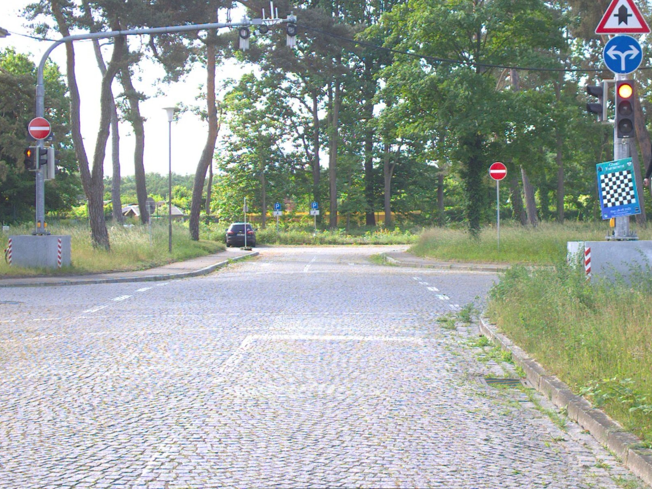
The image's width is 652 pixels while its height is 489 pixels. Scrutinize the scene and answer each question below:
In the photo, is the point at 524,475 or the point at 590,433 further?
the point at 590,433

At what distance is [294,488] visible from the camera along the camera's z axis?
26.1 ft

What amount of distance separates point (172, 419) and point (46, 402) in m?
1.63

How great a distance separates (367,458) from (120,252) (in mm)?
35464

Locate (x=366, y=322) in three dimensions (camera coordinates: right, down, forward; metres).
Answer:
(0.60, 1.13, 20.44)

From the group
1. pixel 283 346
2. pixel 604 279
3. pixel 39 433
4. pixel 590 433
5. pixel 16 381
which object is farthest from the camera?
pixel 604 279

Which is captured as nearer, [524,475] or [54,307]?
[524,475]

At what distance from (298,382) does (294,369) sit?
1083 millimetres

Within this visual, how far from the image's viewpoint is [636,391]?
10.9 m

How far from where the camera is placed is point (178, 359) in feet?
49.5

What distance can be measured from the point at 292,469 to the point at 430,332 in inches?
419

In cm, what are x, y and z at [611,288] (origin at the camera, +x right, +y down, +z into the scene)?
(358, 54, 1751)

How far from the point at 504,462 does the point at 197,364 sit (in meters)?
6.13

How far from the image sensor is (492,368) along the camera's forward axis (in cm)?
1509

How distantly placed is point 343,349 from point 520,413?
4948mm

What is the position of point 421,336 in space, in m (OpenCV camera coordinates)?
(1.25, 1.20, 18.20)

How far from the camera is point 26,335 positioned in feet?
64.2

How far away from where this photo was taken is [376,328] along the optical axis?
63.6 feet

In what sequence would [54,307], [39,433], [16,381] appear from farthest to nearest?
[54,307]
[16,381]
[39,433]

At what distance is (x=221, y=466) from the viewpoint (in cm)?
863

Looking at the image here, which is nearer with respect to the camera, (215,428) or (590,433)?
(215,428)

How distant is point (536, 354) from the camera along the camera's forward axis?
15417 millimetres

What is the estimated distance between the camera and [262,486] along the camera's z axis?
26.3 feet
